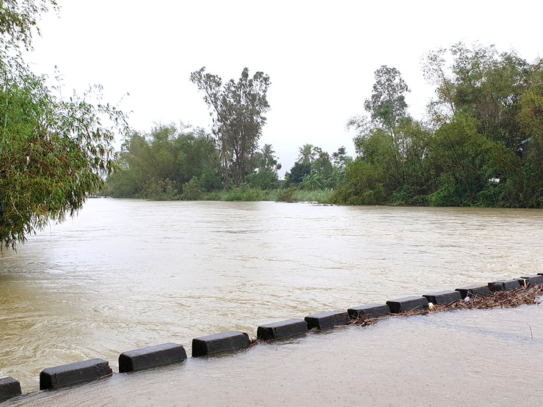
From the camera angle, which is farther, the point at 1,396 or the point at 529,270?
the point at 529,270

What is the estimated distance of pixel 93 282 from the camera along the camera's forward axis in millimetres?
7165

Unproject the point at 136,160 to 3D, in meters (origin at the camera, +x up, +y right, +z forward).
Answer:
(4.89, -15.47, 64.86)

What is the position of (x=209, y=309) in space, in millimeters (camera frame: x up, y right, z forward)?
(-1019, -595, 5453)

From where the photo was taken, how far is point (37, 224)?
737 cm

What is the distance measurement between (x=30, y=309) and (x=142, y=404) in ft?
10.9

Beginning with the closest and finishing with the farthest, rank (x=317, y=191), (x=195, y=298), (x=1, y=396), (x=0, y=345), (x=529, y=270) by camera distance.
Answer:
1. (x=1, y=396)
2. (x=0, y=345)
3. (x=195, y=298)
4. (x=529, y=270)
5. (x=317, y=191)

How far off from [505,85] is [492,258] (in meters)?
24.7

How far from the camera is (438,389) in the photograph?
9.45 ft

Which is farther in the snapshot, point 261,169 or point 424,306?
point 261,169

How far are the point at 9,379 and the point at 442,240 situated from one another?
10831mm

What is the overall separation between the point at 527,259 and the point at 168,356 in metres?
7.39

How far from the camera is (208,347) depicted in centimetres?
350

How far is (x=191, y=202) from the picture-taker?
51.7 meters

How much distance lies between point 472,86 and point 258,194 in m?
25.8

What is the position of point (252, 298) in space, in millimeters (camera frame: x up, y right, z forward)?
(-999, -208, 6039)

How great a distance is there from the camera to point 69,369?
2926 millimetres

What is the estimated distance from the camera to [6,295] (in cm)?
627

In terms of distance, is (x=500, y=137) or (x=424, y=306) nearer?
(x=424, y=306)

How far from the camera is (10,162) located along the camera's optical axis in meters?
6.94

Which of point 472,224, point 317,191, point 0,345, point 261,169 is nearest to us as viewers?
point 0,345

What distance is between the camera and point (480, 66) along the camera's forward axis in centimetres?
3286

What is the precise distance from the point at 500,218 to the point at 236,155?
4102 centimetres
